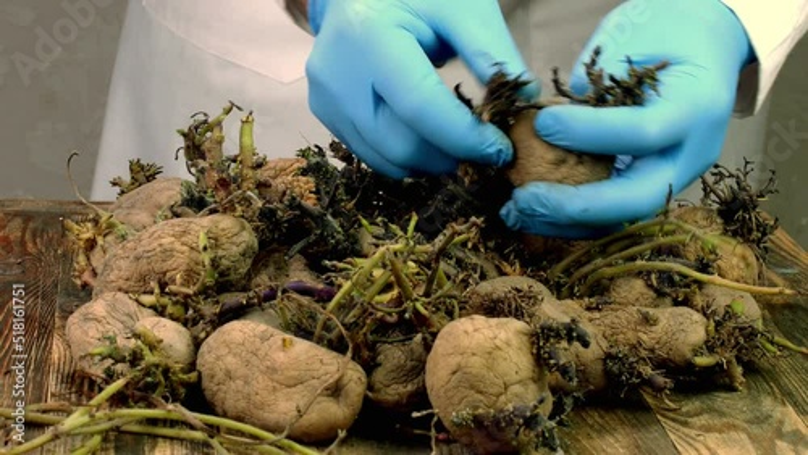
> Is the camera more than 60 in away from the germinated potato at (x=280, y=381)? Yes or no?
No.
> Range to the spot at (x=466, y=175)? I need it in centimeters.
93.9
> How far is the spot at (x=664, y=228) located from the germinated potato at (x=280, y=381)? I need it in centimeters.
24.6
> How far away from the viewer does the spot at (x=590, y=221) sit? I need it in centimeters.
93.6
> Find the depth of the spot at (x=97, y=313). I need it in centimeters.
87.5
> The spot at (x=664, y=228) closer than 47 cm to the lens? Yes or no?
No.
